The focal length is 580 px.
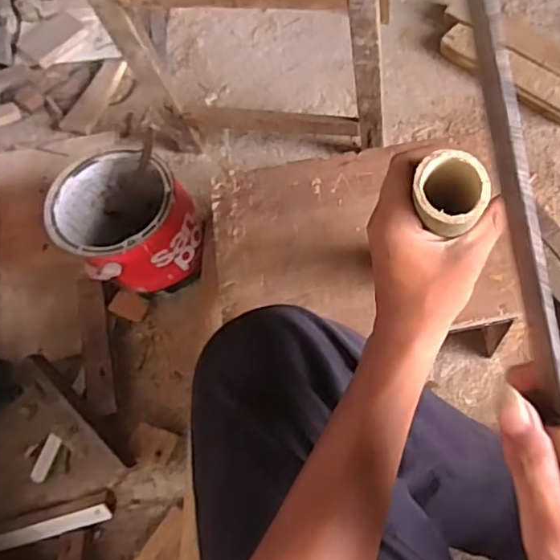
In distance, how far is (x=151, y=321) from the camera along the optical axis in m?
0.882

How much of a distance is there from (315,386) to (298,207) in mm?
237

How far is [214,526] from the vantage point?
46.8 centimetres

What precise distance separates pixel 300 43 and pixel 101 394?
0.624m

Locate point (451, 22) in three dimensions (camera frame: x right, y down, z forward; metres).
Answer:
(0.292, -0.443, 0.923)

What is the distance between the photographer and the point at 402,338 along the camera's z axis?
0.371 meters

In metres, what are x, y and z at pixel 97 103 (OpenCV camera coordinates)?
(-0.277, -0.294, 1.031)

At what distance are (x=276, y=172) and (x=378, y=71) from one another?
188 millimetres

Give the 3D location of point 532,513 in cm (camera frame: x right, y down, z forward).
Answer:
(11.2, 10.3, 24.8)

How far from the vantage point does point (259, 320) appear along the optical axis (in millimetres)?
504

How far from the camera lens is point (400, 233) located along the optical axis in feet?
1.180

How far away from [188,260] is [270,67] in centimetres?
38.5

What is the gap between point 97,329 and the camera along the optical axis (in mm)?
865

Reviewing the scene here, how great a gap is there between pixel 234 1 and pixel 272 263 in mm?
286

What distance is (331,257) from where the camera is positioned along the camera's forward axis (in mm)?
624

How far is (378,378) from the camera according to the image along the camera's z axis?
0.374 meters

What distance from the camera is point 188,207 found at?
81.0 cm
